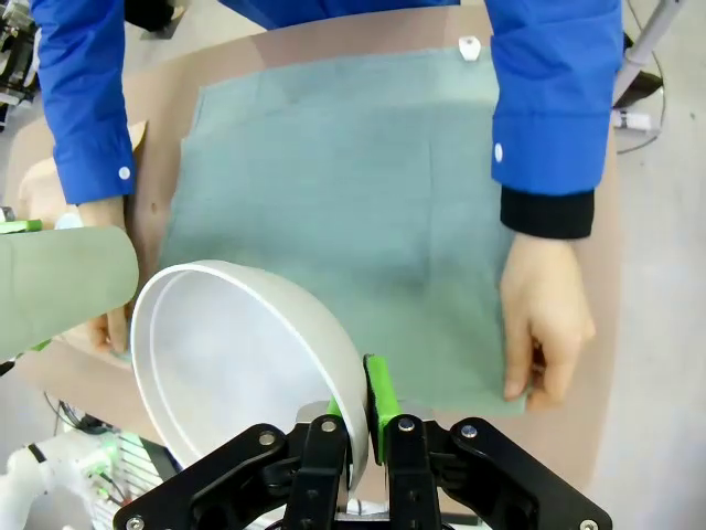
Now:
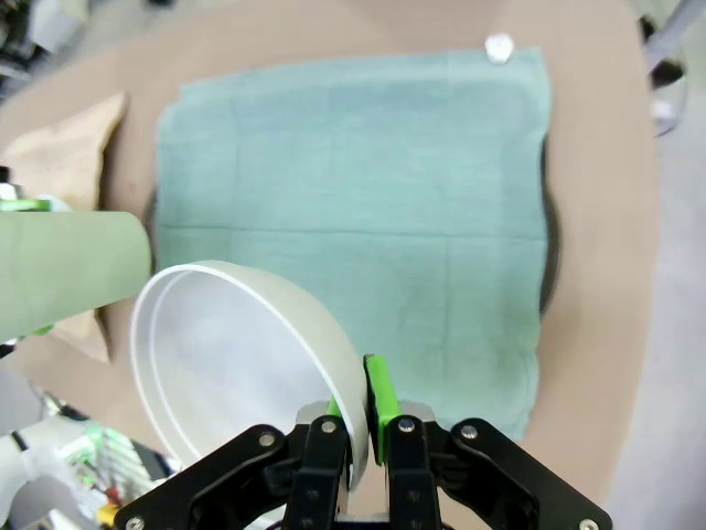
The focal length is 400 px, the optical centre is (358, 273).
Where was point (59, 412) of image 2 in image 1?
[74, 426]
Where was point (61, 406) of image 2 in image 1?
[76, 420]
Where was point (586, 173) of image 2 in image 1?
hidden
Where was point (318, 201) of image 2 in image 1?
[324, 215]
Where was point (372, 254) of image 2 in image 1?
[372, 258]
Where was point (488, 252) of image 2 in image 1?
[470, 251]
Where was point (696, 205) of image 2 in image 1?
[680, 211]
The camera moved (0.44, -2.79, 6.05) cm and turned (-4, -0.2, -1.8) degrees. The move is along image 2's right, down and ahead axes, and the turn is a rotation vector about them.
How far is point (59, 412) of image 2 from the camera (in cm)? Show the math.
In image 1: (74, 426)
Lens distortion: too large to triangulate
Depth: about 70.5 cm
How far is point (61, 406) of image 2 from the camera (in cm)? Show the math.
In image 1: (76, 420)
Lens distortion: too large to triangulate
Depth: about 71.2 cm
